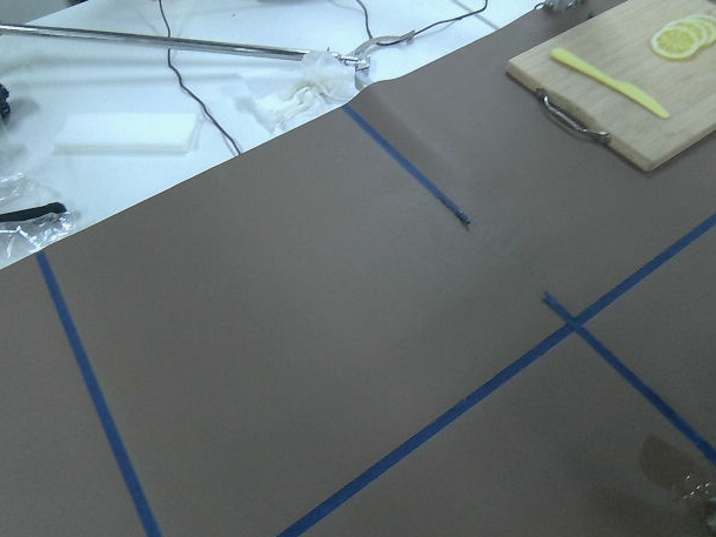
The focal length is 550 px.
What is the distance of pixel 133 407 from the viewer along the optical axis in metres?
0.49

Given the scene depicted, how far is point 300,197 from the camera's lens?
2.057 feet

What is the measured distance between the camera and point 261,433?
0.47 metres

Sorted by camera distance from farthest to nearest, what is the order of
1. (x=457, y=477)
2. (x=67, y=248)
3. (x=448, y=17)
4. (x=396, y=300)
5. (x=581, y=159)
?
(x=448, y=17), (x=581, y=159), (x=67, y=248), (x=396, y=300), (x=457, y=477)

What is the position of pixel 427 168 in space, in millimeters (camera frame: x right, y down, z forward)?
(82, -118, 648)

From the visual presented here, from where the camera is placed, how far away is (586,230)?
0.59 metres

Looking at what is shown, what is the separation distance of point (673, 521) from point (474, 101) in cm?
51.3

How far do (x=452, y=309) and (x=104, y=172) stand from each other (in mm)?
570

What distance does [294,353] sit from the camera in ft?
1.69

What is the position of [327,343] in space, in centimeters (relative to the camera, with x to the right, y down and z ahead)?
(-2.9, 7.2, 52.0)

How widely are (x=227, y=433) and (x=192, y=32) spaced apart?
0.81 meters

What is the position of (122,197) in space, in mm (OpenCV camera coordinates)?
(-335, -101, 776)

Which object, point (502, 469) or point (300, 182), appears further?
point (300, 182)

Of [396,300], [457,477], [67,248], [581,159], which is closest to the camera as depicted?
[457,477]

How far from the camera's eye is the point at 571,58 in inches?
28.36

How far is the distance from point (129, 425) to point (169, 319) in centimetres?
10.9

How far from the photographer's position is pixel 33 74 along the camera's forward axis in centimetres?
94.9

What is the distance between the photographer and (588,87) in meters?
0.69

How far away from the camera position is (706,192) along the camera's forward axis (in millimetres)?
614

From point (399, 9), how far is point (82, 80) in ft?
1.91

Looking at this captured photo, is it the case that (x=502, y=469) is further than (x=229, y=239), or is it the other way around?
(x=229, y=239)

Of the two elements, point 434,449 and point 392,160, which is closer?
point 434,449

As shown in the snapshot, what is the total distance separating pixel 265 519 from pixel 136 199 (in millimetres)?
513
